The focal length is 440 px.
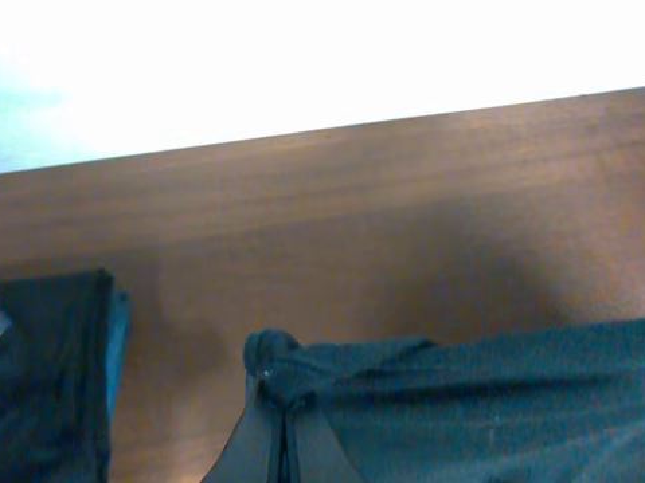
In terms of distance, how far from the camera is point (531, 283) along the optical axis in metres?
0.570

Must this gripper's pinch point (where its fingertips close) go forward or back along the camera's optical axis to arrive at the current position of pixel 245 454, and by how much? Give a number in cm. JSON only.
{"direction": "back", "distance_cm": 3.4}

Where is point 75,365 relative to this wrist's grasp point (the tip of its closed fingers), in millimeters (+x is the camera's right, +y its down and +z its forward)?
(-228, 85, 303)

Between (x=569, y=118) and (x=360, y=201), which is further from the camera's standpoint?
(x=569, y=118)

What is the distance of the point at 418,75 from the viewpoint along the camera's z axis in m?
0.600

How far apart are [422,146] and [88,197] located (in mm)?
480

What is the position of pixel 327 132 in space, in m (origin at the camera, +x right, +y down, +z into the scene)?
(0.006, -0.163, 0.652)

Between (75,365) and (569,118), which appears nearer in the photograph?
(75,365)

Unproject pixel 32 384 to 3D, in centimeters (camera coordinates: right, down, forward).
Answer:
(-27.0, 13.4, 38.4)

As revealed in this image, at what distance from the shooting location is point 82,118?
532 mm

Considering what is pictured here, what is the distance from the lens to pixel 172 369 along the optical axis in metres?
0.486

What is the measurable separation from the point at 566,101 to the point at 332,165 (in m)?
0.393

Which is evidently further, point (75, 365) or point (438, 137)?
point (438, 137)

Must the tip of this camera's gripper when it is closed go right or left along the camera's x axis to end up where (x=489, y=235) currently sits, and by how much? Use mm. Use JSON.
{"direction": "right", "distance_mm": 229}

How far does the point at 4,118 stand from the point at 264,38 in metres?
0.334

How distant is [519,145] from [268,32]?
15.93 inches

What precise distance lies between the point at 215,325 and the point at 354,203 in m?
0.245

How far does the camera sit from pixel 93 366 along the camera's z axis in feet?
1.335

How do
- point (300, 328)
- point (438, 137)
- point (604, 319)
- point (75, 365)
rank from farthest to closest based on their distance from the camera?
point (438, 137), point (604, 319), point (300, 328), point (75, 365)

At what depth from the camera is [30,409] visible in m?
0.368

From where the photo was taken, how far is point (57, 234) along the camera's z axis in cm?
54.7

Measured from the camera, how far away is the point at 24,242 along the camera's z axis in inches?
21.19

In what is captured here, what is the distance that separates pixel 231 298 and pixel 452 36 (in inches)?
16.66

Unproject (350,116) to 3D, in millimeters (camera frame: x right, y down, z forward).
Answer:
(39, -183, 642)

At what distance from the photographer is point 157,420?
0.462m

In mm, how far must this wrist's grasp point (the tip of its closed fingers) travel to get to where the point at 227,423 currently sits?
418

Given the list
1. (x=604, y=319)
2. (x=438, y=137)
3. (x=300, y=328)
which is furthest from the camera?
(x=438, y=137)
